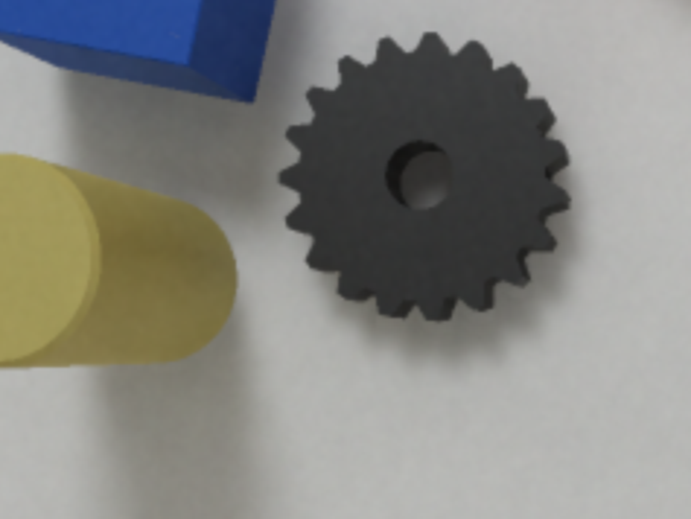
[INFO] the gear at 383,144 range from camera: 0.310 m
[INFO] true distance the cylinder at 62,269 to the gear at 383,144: 0.083 m
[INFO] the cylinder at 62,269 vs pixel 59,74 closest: the cylinder at 62,269
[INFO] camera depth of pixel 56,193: 0.254 m
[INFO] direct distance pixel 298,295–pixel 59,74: 0.076 m
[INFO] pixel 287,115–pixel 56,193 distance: 0.089 m
